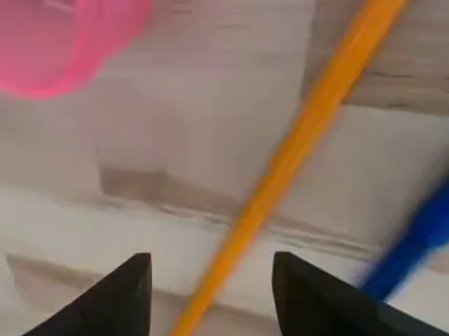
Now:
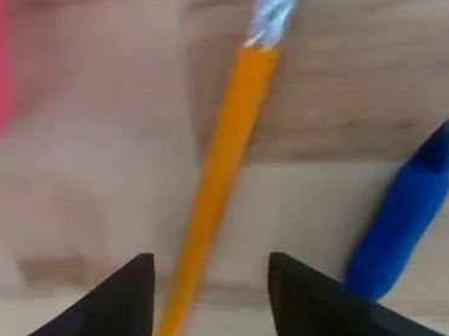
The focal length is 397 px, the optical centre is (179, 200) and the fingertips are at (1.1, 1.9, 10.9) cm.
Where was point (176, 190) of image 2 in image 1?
[267, 125]
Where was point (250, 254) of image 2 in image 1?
[324, 194]
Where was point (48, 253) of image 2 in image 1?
[133, 165]
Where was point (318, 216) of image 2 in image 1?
[400, 164]
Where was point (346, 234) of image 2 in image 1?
[421, 186]
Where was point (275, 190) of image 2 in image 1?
[366, 133]
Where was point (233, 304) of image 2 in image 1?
[295, 240]
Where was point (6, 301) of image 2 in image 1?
[78, 206]
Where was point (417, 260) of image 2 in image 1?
out of view
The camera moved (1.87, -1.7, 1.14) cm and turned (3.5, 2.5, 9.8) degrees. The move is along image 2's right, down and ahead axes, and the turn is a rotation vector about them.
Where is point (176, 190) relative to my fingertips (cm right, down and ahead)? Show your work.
Same point in image 1: (267, 125)
Lens distortion: small
With the camera's turn undone = (267, 125) rotated by (-3.5, -2.5, -9.8) degrees = (237, 138)
Shift in x = 237 − 176 = 61 px
Pixels from centre = 237 − 179 = 58 px
Depth = (focal length × move right − pixels from centre × move ahead) ÷ shift = (397 × 1.87 − 58 × 1.14) ÷ 61 = (742.39 − 66.12) ÷ 61 = 676.27 ÷ 61 = 11.1 cm
Right of the camera = (x − centre x) × depth ÷ focal length = (176 − 179) × 11.1 ÷ 397 = -0.1 cm
Down from the camera = (y − centre y) × depth ÷ focal length = (190 − 200) × 11.1 ÷ 397 = -0.3 cm
Offset = (right, down, depth) − fingertips = (-0.1, -0.3, 11.1) − (1.1, 1.9, 10.9) = (-1.2, -2.2, 0.2) cm
If I closed now, would that point be between the fingertips? no
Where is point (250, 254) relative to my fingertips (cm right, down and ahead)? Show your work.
Same point in image 1: (324, 194)
Lens distortion: small
With the camera's turn undone = (324, 194) rotated by (-3.5, -2.5, -9.8) degrees = (304, 195)
Shift in y = 195 − 254 = -59 px
Pixels from centre = 195 − 200 = -5 px
Depth = (focal length × move down − pixels from centre × move ahead) ÷ shift = (397 × (-1.7) − (-5) × 1.14) ÷ (-59) = (-674.9 − (-5.7)) ÷ (-59) = -669.2 ÷ (-59) = 11.3 cm
Right of the camera = (x − centre x) × depth ÷ focal length = (250 − 179) × 11.3 ÷ 397 = 2.0 cm
Down from the camera = (y − centre y) × depth ÷ focal length = (254 − 200) × 11.3 ÷ 397 = 1.5 cm
Offset = (right, down, depth) − fingertips = (2.0, 1.5, 11.3) − (1.1, 1.9, 10.9) = (0.9, -0.4, 0.4) cm
If I closed now, would that point be between the fingertips? yes
